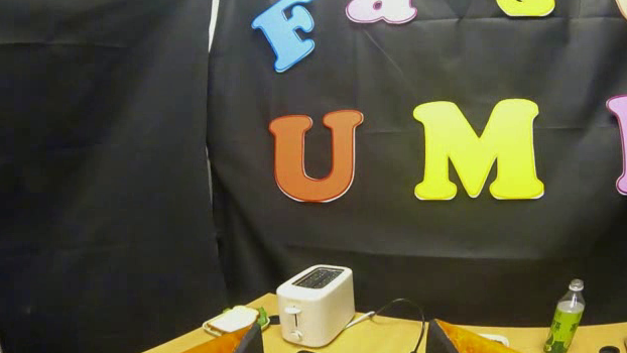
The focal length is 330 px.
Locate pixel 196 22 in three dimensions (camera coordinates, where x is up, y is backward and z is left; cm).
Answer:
(69.8, -110.1, 48.8)

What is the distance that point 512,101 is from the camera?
0.691 metres

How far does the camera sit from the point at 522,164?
26.85 inches

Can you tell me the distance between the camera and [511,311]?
0.673 metres

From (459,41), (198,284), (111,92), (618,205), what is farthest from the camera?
(198,284)

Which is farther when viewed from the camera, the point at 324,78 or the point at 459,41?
the point at 324,78

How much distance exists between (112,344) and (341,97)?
45.95 inches

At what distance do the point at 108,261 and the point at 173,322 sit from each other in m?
0.334

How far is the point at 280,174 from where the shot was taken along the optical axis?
1.001 meters

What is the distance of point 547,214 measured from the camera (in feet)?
2.117

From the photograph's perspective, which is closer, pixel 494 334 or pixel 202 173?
pixel 494 334

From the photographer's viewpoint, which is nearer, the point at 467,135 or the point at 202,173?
the point at 467,135

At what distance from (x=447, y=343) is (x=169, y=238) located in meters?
1.044

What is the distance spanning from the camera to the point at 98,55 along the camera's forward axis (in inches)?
32.63

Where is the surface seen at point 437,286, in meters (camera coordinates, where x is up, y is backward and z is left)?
(-0.337, -0.773, -0.329)

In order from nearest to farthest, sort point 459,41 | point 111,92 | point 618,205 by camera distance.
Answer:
point 618,205
point 459,41
point 111,92

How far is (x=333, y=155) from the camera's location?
92.5cm

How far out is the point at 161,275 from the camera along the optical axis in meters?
0.950

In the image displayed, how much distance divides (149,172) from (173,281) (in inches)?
16.52

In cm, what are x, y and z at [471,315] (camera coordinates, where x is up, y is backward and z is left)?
(-42.9, -72.4, -42.0)

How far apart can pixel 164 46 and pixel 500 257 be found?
1.330 m

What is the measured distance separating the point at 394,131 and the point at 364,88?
172 millimetres

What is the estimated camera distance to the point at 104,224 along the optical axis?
33.19 inches
